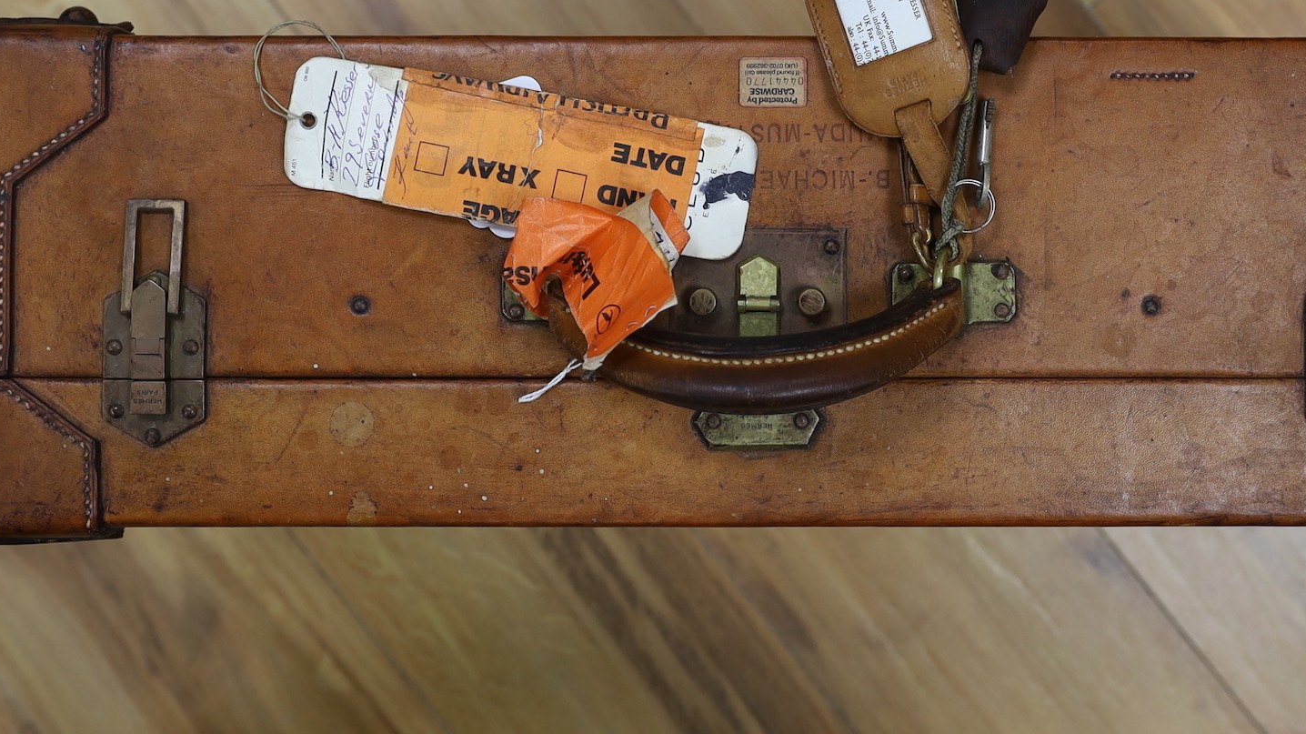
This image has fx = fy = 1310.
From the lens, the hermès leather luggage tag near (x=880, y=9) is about 47.3 centimetres away.
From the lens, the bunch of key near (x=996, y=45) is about 47.4 centimetres away.
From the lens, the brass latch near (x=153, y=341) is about 48.2 centimetres away.
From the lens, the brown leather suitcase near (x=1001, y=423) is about 49.6 centimetres away.
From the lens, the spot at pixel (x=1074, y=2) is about 65.9 centimetres away.
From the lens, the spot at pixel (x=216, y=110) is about 48.9 centimetres away.
